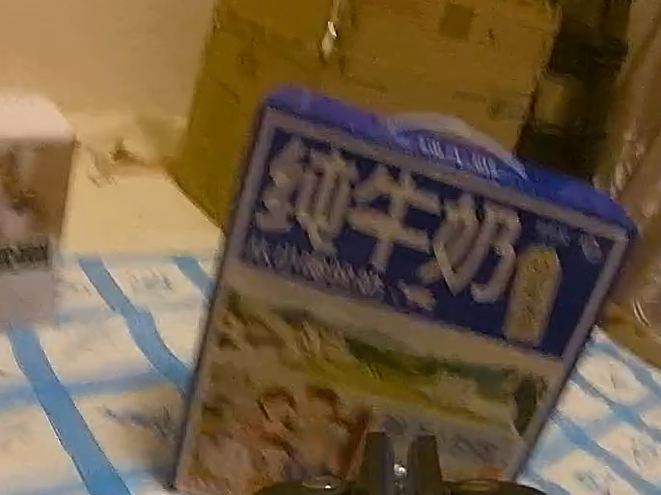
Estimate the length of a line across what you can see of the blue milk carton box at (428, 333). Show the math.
Actual size: about 21.9 cm
Opposite edges: (215, 285), (572, 366)
Apparent size = sqrt((572 - 215)^2 + (366 - 285)^2) = 366 px
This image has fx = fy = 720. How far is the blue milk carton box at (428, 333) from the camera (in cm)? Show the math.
Depth = focal length * actual size / apparent size = 720 * 21.9 / 366 = 43.1 cm
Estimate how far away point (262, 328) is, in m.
0.419
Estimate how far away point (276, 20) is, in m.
0.804
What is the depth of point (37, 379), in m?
0.513
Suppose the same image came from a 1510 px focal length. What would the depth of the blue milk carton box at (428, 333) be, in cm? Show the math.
Depth = focal length * actual size / apparent size = 1510 * 21.9 / 366 = 90.4 cm
